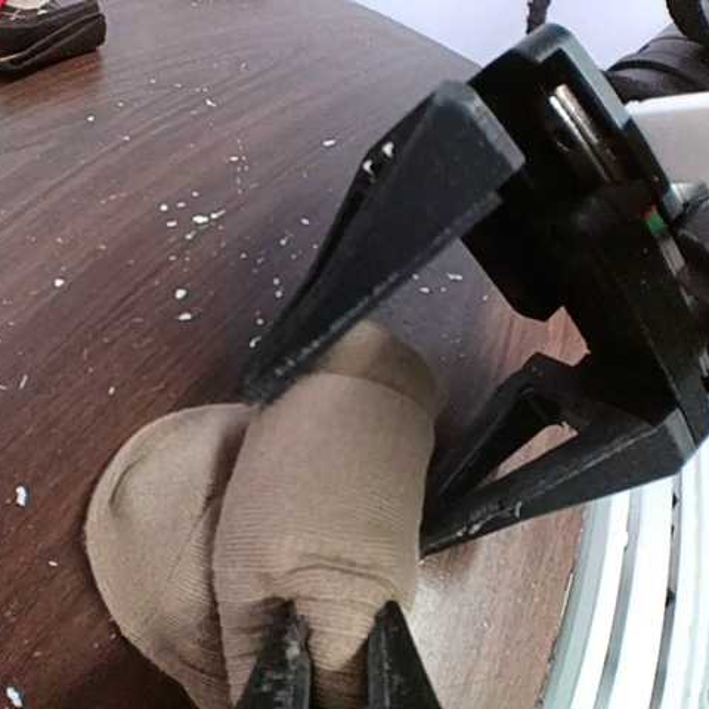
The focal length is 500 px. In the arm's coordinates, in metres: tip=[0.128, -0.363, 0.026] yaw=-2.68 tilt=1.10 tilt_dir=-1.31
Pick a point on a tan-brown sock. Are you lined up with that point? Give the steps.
Tan-brown sock: pixel (322, 505)
Going straight down, the gripper lands at: (338, 623)
Offset right in the image ≈ -0.010 m
Offset up in the image ≈ 0.018 m
Image right, in the arm's axes = (cos(yaw), sin(yaw)) = (cos(-2.68), sin(-2.68)) = (-0.895, -0.445)
Image up, in the arm's axes = (-sin(yaw), cos(yaw)) = (0.445, -0.895)
Move = offset right × image right + offset up × image up = -0.010 × (-0.895, -0.445) + 0.018 × (0.445, -0.895) = (0.017, -0.012) m
Target = tip + move = (0.128, -0.363) + (0.017, -0.012) = (0.145, -0.375) m
Length of the move = √(0.017² + (-0.012)²) = 0.021 m
Lined up (within 0.02 m)? 0.021 ≥ 0.02, so no
